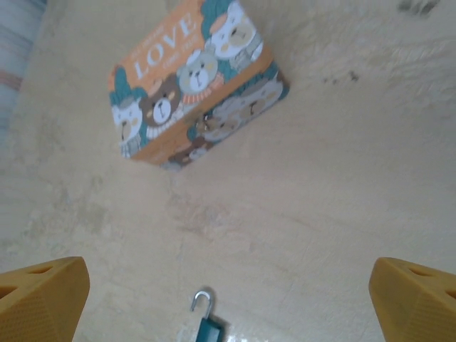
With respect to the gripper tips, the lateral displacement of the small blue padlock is 16 millimetres left.
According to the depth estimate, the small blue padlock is 258 millimetres from the camera.
